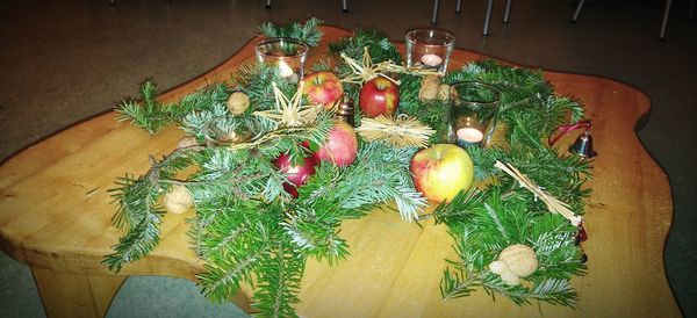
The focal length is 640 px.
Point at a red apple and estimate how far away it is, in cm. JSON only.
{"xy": [442, 172], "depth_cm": 75.5}
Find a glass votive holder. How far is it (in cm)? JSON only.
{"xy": [472, 113], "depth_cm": 88.2}
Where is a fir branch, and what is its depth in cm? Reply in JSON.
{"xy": [142, 209], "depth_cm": 71.4}
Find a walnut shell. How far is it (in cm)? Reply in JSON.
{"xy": [519, 259], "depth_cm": 66.7}
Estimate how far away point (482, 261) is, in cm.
69.0
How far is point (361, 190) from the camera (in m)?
0.728
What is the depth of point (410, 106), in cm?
96.7
